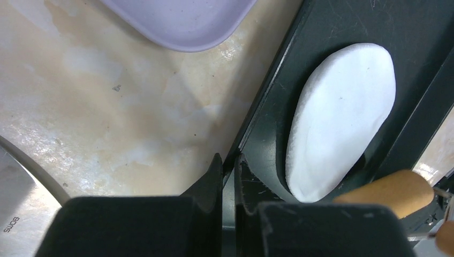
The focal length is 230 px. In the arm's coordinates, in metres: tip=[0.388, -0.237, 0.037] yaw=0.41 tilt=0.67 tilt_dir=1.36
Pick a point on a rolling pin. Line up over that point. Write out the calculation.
Rolling pin: at (401, 191)
Where the gripper would land: (218, 146)
Error right in the image ≈ 0.172 m
Error up in the image ≈ -0.063 m
Image right, in the arm's axes = (cos(yaw), sin(yaw)) = (cos(0.41), sin(0.41)) = (0.917, 0.399)
Image up, in the arm's axes = (-sin(yaw), cos(yaw)) = (-0.399, 0.917)
Move = error right × image right + error up × image up = 0.172 × (0.917, 0.399) + (-0.063) × (-0.399, 0.917) = (0.183, 0.011) m
Target = tip + move = (0.388, -0.237) + (0.183, 0.011) = (0.571, -0.226) m
Length of the move = √(0.183² + 0.011²) = 0.183 m
Lined up before moving (within 0.02 m)? 0.183 ≥ 0.02, so no
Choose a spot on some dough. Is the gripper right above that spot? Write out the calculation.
Dough: at (346, 101)
Where the gripper would land: (218, 146)
Error right in the image ≈ 0.112 m
Error up in the image ≈ 0.024 m
Image right, in the arm's axes = (cos(yaw), sin(yaw)) = (cos(0.41), sin(0.41)) = (0.917, 0.399)
Image up, in the arm's axes = (-sin(yaw), cos(yaw)) = (-0.399, 0.917)
Move = error right × image right + error up × image up = 0.112 × (0.917, 0.399) + 0.024 × (-0.399, 0.917) = (0.093, 0.067) m
Target = tip + move = (0.388, -0.237) + (0.093, 0.067) = (0.481, -0.170) m
Length of the move = √(0.093² + 0.067²) = 0.115 m
Lined up (within 0.02 m)? 0.115 ≥ 0.02, so no
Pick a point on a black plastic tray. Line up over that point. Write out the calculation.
Black plastic tray: at (409, 25)
Where the gripper would land: (218, 146)
Error right in the image ≈ 0.188 m
Error up in the image ≈ 0.087 m
Image right, in the arm's axes = (cos(yaw), sin(yaw)) = (cos(0.41), sin(0.41)) = (0.917, 0.399)
Image up, in the arm's axes = (-sin(yaw), cos(yaw)) = (-0.399, 0.917)
Move = error right × image right + error up × image up = 0.188 × (0.917, 0.399) + 0.087 × (-0.399, 0.917) = (0.138, 0.155) m
Target = tip + move = (0.388, -0.237) + (0.138, 0.155) = (0.526, -0.082) m
Length of the move = √(0.138² + 0.155²) = 0.208 m
Lined up before moving (within 0.02 m)? 0.208 ≥ 0.02, so no
